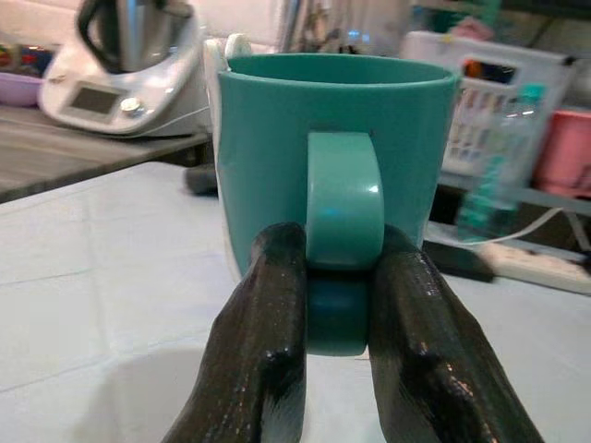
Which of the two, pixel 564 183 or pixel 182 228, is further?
pixel 564 183

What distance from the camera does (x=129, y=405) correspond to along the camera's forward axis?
0.620 ft

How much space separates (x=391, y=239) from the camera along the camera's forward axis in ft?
0.27

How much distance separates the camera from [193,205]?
483mm

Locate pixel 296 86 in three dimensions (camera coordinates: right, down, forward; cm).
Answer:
(0.1, -3.2, 9.2)

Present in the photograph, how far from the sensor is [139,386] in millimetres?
201

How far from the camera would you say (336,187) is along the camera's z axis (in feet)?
0.25

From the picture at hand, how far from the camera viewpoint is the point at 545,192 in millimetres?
580

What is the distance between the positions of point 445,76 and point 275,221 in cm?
7.7

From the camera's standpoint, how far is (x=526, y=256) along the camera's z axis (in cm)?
46.6

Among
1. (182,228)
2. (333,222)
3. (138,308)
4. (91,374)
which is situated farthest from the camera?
(182,228)

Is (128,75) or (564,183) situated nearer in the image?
(564,183)

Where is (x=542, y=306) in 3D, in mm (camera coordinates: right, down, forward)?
(269, 98, 395)

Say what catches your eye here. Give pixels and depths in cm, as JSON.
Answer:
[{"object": "handle", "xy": [343, 210], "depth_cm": 7.5}]

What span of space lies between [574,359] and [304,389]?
1.156ft

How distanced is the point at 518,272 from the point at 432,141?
41.8cm

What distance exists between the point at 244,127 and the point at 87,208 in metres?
0.38

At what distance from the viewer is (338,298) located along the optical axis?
80 mm
